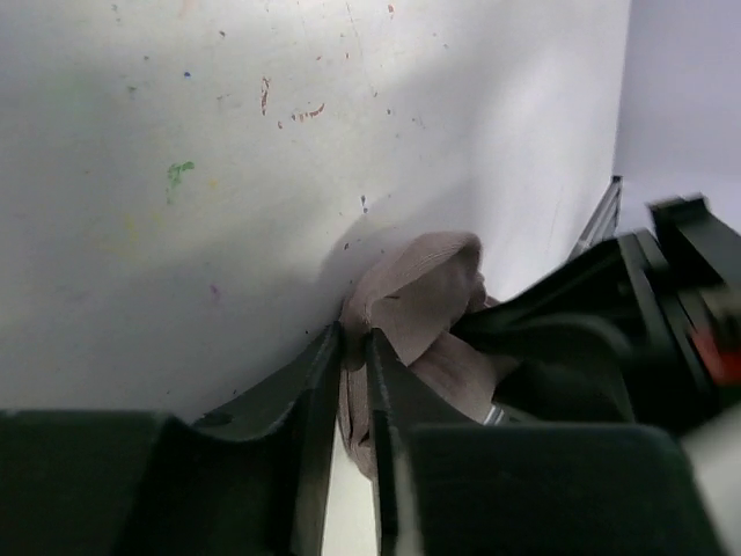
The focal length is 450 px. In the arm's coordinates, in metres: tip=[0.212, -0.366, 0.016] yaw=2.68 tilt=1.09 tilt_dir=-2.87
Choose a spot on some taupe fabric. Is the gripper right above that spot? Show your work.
Taupe fabric: pixel (423, 286)
Where the gripper would land: (350, 334)
Error right in the picture: about 0.030 m
Error up in the picture: about 0.011 m
Picture right, in the arm's axes = (cos(yaw), sin(yaw)) = (cos(2.68), sin(2.68)) = (-0.895, 0.445)
Picture up, in the arm's axes = (-sin(yaw), cos(yaw)) = (-0.445, -0.895)
Move = error right * picture right + error up * picture up = 0.030 * (-0.895, 0.445) + 0.011 * (-0.445, -0.895) = (-0.032, 0.004) m
New position = tip + move = (0.212, -0.366) + (-0.032, 0.004) = (0.180, -0.362) m
Length of the move = sqrt((-0.032)^2 + 0.004^2) = 0.032 m
Lined up (within 0.02 m)? 0.032 >= 0.02, so no
